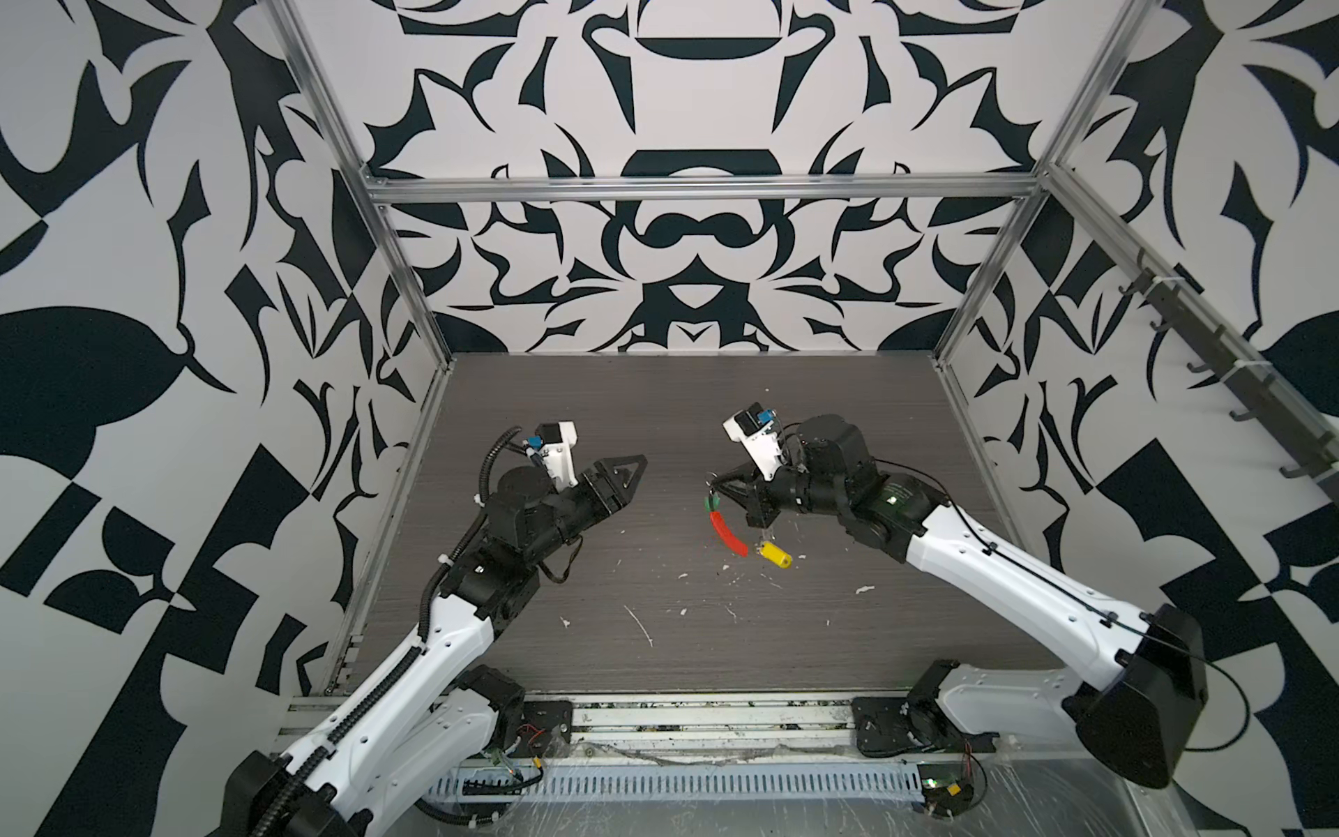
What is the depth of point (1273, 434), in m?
0.56
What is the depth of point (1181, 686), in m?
0.44
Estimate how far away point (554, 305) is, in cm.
117.6
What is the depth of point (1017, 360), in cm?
102.1
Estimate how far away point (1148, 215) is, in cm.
75.1
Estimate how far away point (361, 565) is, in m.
0.96
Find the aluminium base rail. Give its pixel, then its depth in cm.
(613, 730), 76.2 cm
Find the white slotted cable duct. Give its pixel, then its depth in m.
(669, 779), 0.714 m
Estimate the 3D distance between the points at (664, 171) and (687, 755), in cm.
93.9
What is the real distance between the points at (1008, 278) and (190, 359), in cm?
132.4
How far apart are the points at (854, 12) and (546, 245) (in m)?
0.64
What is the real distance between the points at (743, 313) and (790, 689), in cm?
74.4
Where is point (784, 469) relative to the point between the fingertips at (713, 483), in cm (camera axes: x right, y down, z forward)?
8.2, -3.0, -8.0
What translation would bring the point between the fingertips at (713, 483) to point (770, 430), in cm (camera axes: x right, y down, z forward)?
6.5, -7.8, -8.0
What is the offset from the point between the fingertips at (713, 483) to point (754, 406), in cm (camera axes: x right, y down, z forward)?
4.3, -10.8, -8.7
